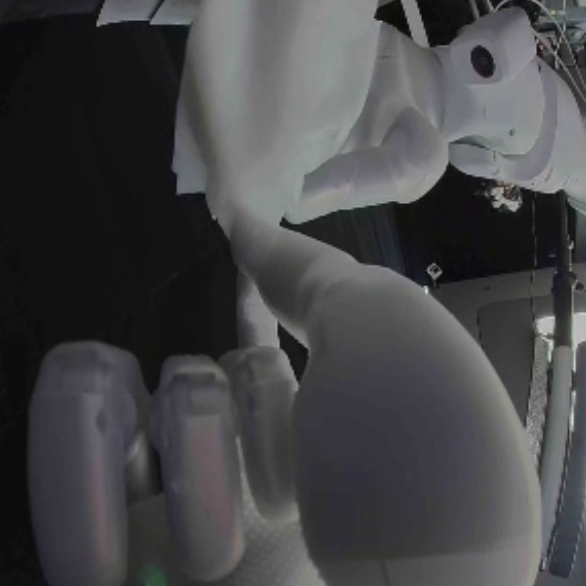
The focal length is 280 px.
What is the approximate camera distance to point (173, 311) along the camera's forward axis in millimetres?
635

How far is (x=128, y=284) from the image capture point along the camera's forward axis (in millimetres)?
550

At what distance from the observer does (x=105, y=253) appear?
0.52 metres

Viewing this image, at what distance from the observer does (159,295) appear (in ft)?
2.00

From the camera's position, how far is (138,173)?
0.59 m

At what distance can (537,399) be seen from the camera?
15.16 inches

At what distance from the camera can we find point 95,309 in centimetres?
48.2

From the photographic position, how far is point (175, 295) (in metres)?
0.65

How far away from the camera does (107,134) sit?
52.6cm
